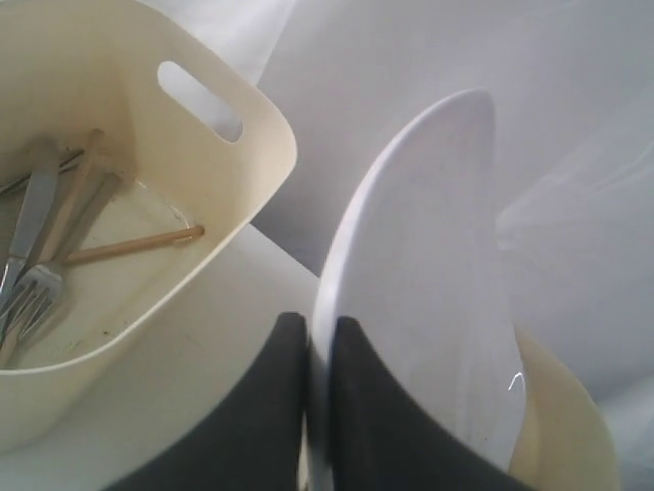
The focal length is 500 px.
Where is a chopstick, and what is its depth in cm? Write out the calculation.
Location: (134, 242)
Edge pixels: (62, 262), (205, 231)
Apparent span = √((205 - 62)² + (262 - 231)²) = 146 px
Actual span ≈ 11.1 cm
Distance = focal length · actual span / apparent span = 500 · 11.1 / 146 = 38.0 cm
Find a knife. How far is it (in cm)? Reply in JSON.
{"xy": [30, 219], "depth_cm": 37.5}
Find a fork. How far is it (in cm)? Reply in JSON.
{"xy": [36, 292], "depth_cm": 34.7}
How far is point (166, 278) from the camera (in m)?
0.402
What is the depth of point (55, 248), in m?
0.373
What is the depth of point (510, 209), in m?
0.411
